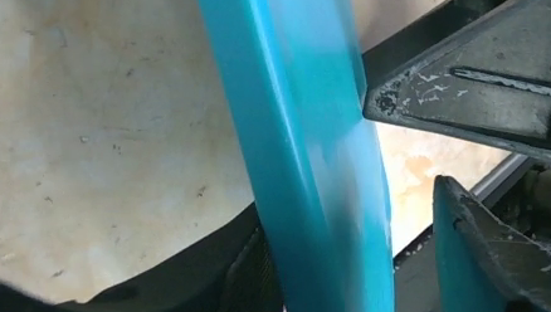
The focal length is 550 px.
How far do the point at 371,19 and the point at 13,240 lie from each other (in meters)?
0.198

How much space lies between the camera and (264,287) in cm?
10.7

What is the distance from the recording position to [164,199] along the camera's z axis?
0.734 feet

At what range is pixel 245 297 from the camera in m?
0.092

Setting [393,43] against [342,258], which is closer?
[342,258]

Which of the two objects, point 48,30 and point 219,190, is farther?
point 219,190

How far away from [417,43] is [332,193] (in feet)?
0.582

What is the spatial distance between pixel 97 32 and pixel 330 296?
13.5 cm

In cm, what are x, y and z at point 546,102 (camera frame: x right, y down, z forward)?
(10.1, -2.0, 18.8)

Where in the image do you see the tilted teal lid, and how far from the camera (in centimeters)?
[287,94], 9.9 centimeters

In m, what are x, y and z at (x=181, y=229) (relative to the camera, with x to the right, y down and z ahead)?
(-0.036, 0.029, 0.231)

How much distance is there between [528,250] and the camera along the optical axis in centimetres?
8.9

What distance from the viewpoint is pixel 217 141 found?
237 millimetres

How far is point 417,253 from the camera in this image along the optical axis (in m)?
0.340

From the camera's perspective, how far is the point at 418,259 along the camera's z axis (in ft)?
1.116

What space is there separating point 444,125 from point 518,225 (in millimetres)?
255

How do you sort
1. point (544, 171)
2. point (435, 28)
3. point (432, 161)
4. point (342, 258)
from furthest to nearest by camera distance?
point (544, 171), point (432, 161), point (435, 28), point (342, 258)

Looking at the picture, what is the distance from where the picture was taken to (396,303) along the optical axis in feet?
1.081
